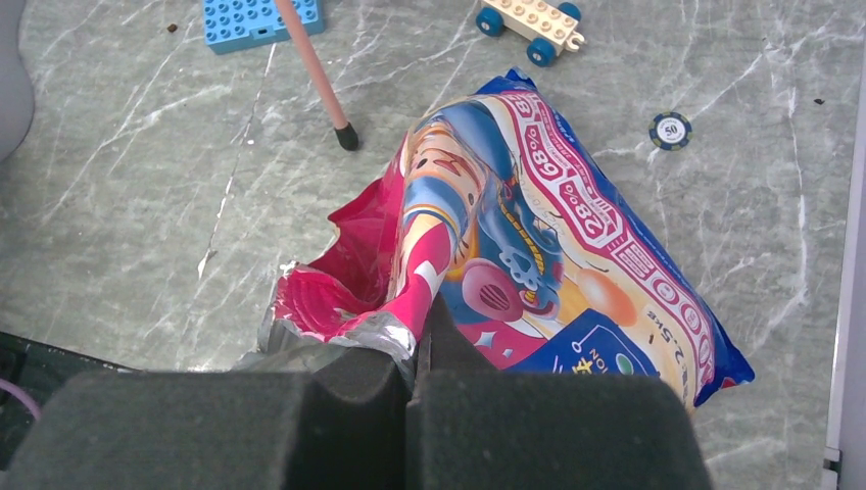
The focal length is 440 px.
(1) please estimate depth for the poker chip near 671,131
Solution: The depth is 43.4 cm.
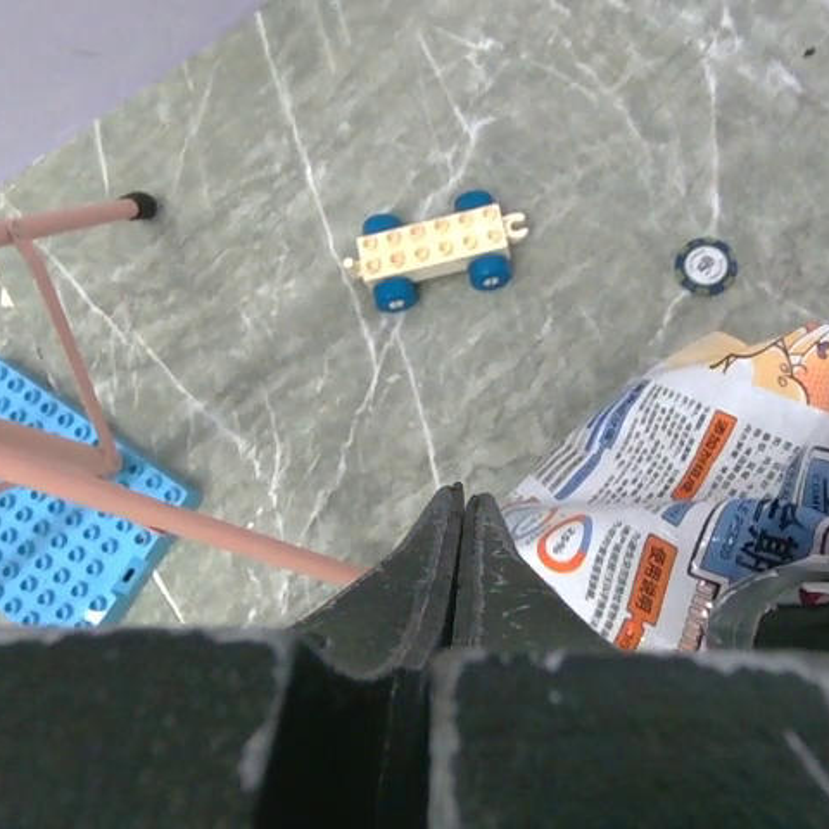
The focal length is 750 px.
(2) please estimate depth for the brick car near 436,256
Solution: The depth is 47.8 cm.
